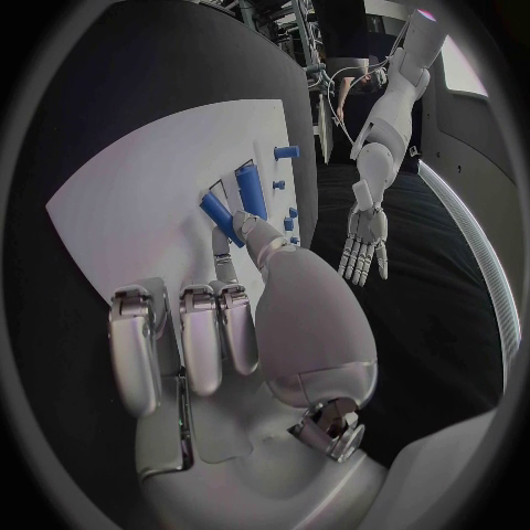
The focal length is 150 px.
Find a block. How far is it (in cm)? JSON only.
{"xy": [250, 186], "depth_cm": 15.5}
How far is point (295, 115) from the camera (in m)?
0.342
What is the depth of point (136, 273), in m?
0.089
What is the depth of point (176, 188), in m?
0.110
